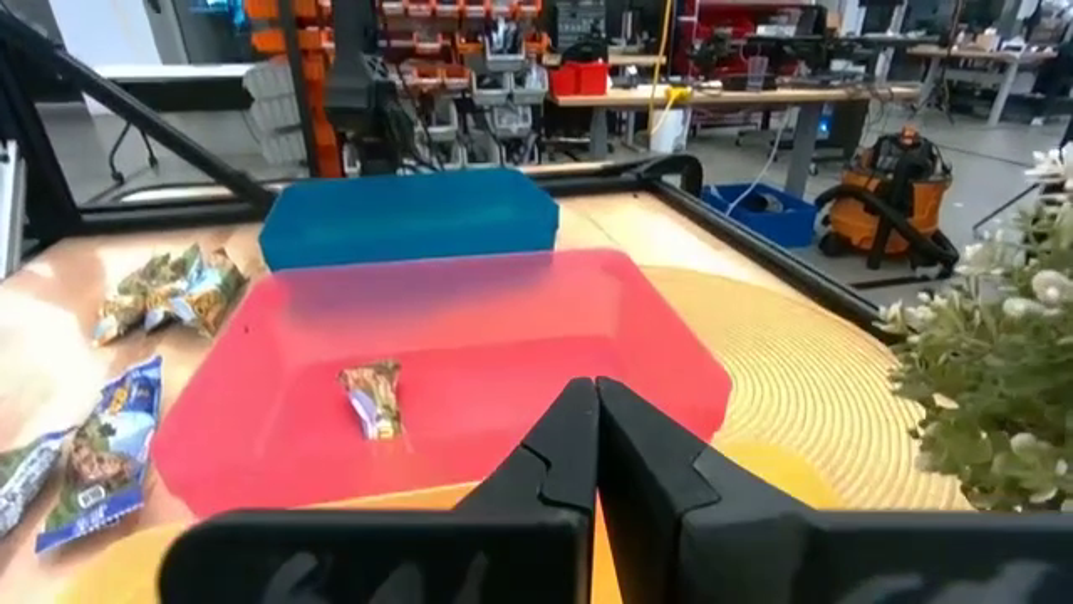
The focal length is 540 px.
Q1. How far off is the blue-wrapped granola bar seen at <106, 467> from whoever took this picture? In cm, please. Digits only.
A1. 26.7

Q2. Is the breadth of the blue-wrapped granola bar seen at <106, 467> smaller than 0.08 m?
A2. yes

